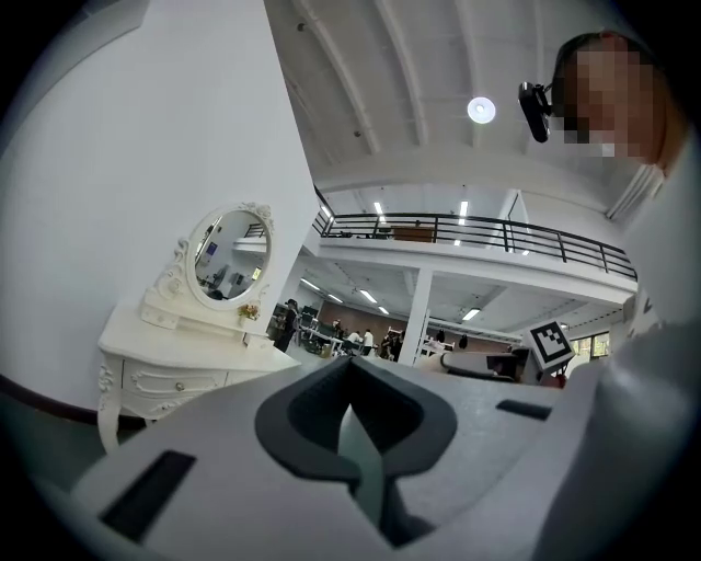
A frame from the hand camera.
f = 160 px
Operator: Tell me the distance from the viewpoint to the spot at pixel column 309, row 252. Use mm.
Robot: approximately 3705 millimetres
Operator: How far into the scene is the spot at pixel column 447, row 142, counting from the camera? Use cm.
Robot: approximately 337.5 centimetres
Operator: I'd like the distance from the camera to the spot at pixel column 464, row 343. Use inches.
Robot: approximately 98.1 inches
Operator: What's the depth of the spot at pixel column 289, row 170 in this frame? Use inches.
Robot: approximately 42.6 inches
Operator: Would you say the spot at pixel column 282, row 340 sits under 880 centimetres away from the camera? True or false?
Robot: true
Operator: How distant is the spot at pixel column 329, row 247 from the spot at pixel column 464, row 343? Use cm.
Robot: approximately 342.3 centimetres
